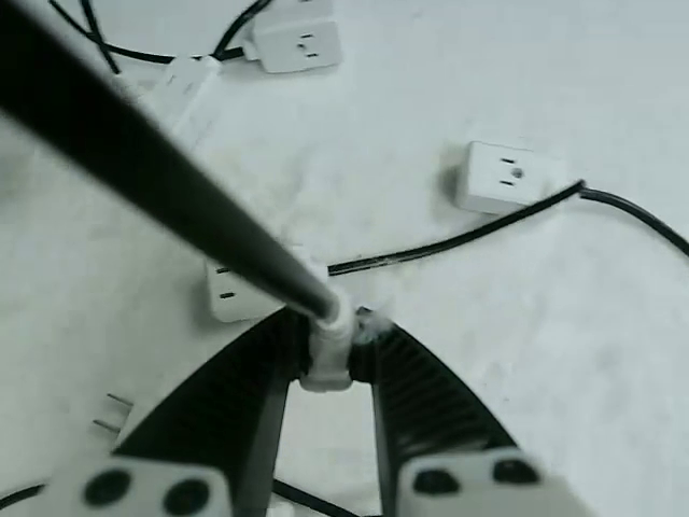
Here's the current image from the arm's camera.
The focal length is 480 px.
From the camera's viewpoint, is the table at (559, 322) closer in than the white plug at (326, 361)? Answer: No.
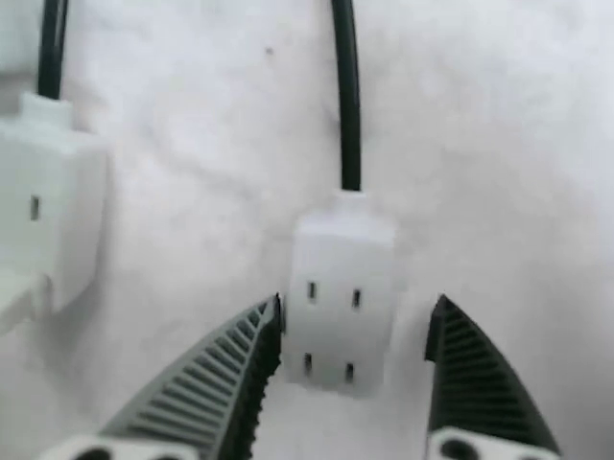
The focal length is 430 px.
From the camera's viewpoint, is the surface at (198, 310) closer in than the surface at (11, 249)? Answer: No.
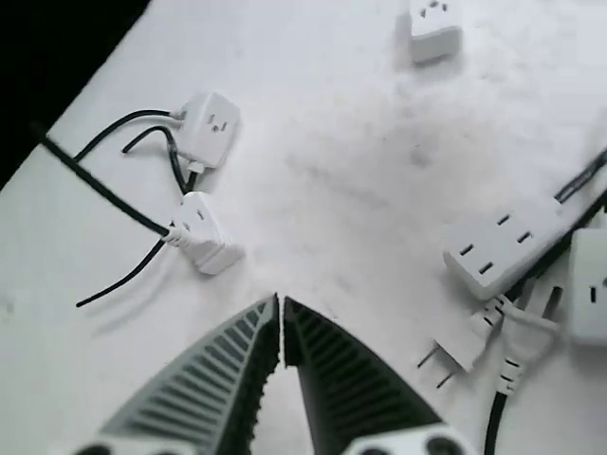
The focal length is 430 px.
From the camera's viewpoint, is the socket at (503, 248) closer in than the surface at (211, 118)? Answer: Yes.
